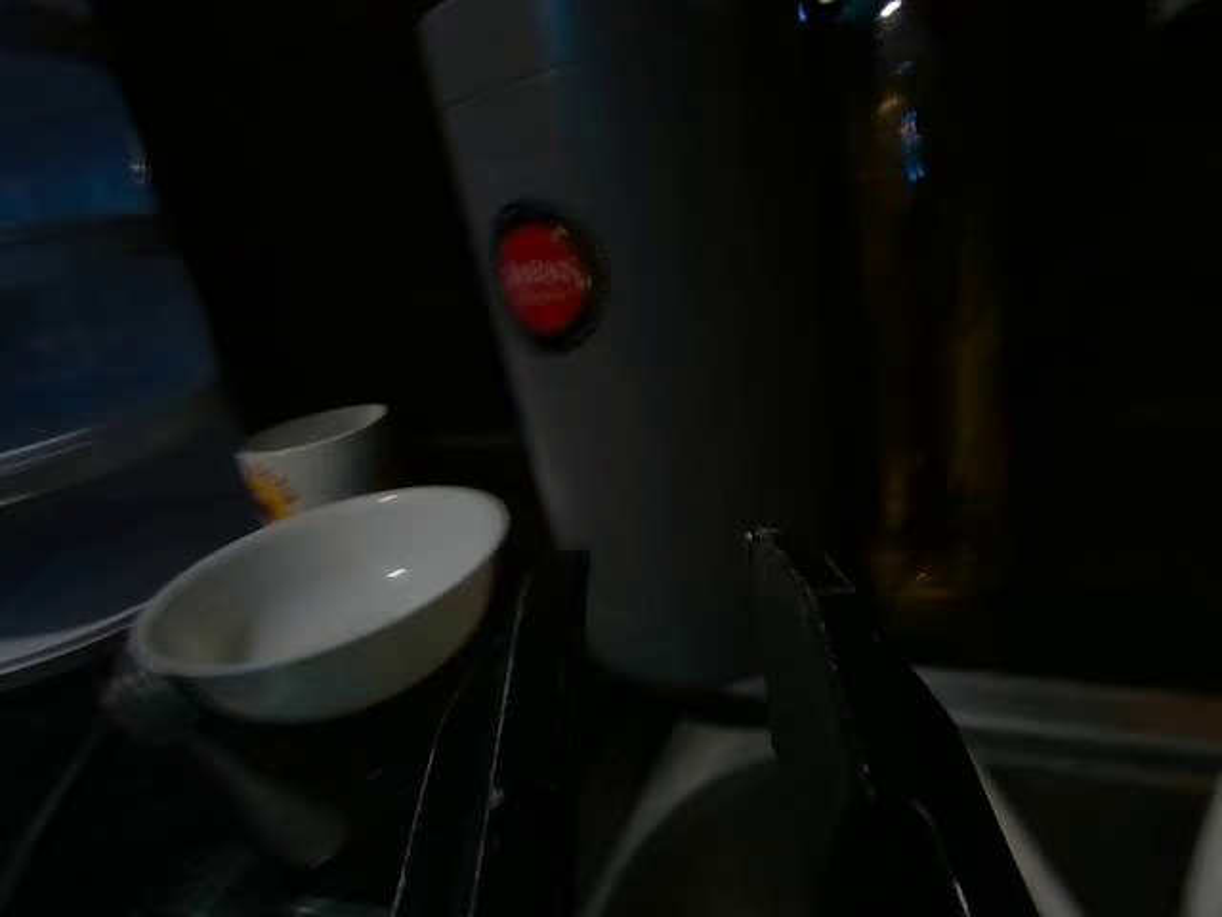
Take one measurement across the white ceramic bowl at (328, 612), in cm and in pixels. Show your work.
True size ≈ 13.5 cm
Edge pixels: (161, 672), (494, 553)
Size in pixels = √((494 − 161)² + (672 − 553)²) = 354 px
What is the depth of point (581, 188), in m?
0.239
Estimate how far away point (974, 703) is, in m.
0.287
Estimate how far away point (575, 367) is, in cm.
26.2
